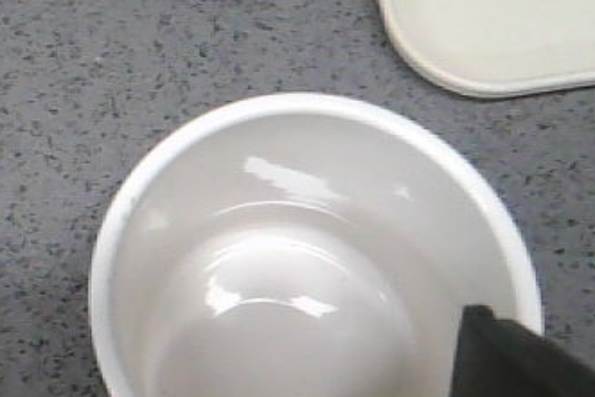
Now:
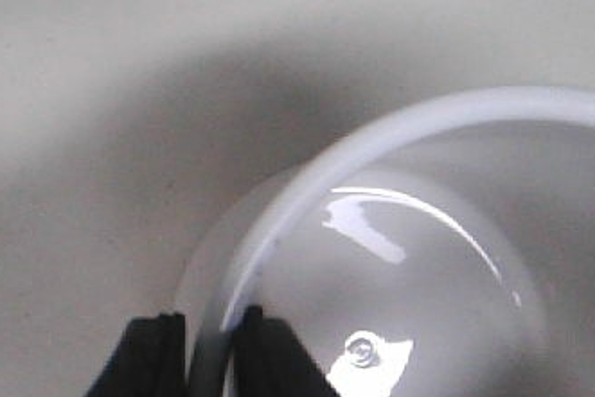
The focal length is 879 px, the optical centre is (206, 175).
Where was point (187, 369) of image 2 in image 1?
on the gripper
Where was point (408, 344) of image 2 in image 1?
out of view
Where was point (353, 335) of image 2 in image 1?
out of view
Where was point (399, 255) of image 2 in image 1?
out of view
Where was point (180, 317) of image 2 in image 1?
on the gripper
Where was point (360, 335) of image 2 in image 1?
out of view
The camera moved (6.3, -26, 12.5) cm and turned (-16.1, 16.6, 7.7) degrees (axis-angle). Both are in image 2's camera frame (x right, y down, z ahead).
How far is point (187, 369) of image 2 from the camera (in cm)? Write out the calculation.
Match in image 1: it moves with the camera, so can't triangulate
Estimated depth ≈ 11.7 cm
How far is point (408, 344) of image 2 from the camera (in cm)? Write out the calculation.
Match in image 1: out of view, so can't triangulate
Estimated depth ≈ 18.4 cm
